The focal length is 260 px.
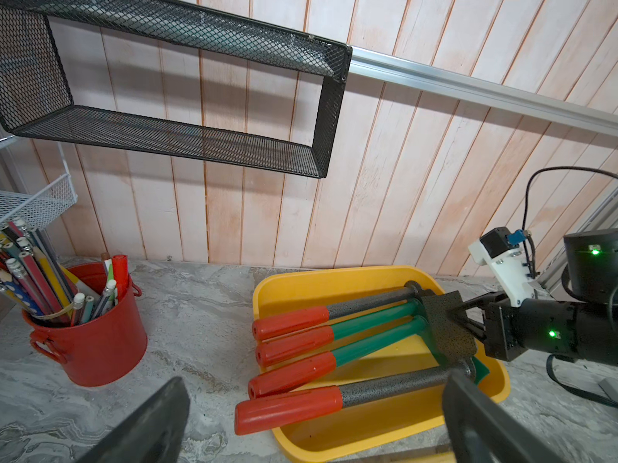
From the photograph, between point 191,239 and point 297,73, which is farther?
point 191,239

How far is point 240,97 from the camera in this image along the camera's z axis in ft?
1.329

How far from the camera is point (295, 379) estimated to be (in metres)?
0.286

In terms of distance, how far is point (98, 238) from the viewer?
19.46 inches

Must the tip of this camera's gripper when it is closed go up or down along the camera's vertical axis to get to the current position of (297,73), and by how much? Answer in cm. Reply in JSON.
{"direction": "up", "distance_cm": 27.5}

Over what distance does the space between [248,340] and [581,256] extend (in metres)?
0.418

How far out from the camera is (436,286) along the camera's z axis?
0.479 m

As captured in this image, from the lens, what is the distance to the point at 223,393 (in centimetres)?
34.6

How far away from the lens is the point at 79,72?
0.364 m

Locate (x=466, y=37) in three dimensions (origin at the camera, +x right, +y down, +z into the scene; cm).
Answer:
(24.2, -27.8, 39.7)

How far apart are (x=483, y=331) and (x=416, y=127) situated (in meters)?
0.324

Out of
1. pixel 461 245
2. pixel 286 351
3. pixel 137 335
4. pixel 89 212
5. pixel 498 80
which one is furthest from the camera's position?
pixel 461 245

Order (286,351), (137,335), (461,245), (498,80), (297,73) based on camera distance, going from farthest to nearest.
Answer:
(461,245), (498,80), (297,73), (137,335), (286,351)

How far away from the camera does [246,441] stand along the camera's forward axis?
12.14 inches

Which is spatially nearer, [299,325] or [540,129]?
[299,325]

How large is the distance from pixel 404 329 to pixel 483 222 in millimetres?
339

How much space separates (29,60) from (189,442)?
1.414ft

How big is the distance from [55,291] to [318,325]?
0.296 metres

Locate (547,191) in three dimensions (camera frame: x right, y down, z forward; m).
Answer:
(0.527, -0.082, 0.562)

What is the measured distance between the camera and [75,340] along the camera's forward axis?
27.5cm

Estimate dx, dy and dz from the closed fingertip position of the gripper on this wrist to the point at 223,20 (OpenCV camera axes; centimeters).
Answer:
(-7.6, -22.2, 13.5)

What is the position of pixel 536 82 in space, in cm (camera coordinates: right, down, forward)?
(39.0, -23.9, 44.1)

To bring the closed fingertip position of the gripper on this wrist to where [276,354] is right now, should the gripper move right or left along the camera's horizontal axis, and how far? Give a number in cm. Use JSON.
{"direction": "left", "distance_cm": 4.0}

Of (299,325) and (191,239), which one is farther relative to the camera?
(191,239)

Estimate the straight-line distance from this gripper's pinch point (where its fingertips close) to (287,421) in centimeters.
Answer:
20.3

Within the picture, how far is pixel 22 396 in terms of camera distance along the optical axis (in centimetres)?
30.8

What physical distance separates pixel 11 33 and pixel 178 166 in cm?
21.0
